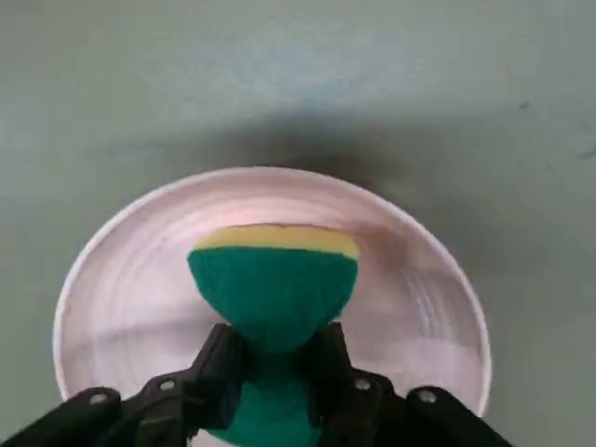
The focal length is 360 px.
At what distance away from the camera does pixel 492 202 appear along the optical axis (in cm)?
16.0

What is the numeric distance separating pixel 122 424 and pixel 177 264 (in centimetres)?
8.9

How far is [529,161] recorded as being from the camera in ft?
0.504

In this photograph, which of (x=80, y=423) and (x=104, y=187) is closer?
(x=80, y=423)

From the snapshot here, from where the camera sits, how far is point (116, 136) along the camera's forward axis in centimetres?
16.0

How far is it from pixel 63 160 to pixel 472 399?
21.7 centimetres

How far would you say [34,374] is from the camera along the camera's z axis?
0.659ft

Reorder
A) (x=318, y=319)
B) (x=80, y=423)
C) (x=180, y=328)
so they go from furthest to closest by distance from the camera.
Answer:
(x=180, y=328) > (x=318, y=319) > (x=80, y=423)

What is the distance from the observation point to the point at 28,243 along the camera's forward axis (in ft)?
0.583

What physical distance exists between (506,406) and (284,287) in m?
0.149

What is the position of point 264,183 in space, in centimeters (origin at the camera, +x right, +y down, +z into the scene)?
(-1.5, -1.8, 14.8)

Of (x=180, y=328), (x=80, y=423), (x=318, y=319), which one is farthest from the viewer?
(x=180, y=328)

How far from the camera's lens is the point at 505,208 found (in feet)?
0.525

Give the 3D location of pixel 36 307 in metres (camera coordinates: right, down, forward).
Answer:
(-0.139, 0.042, 0.188)

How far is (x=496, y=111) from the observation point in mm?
149

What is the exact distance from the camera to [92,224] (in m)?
0.173

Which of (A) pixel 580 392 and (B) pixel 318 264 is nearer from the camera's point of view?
(B) pixel 318 264

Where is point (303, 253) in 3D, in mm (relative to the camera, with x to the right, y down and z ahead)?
(1, 9, 129)

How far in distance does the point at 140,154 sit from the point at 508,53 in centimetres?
16.1

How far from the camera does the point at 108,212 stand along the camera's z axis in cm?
17.1

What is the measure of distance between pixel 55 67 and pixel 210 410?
153 millimetres

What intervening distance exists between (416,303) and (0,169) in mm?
204
